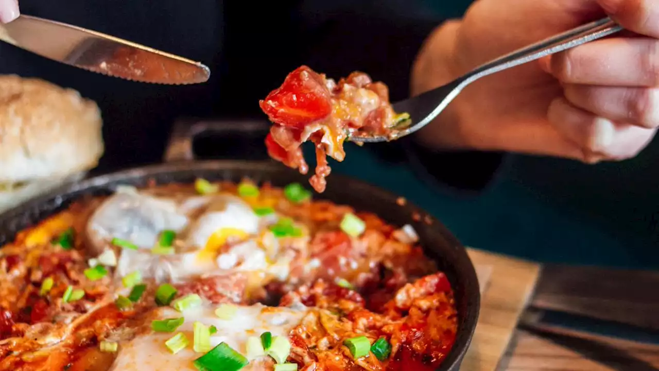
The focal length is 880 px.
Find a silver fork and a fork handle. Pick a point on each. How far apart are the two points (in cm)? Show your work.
Silver fork: at (518, 57), depth ~ 47.9 cm
Fork handle: at (545, 47), depth ~ 47.7 cm
Offset across the image ~ 1.5 cm
Depth offset = 47.9 - 47.7 = 0.2 cm
Distance = sqrt(offset across the image**2 + depth offset**2) = sqrt(1.5**2 + 0.2**2) = 1.5 cm
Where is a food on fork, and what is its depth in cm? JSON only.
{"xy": [325, 117], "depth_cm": 48.0}
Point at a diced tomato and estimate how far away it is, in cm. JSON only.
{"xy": [298, 100], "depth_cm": 47.1}
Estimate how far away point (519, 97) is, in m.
0.605
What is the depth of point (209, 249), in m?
0.546
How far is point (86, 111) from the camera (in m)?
0.636
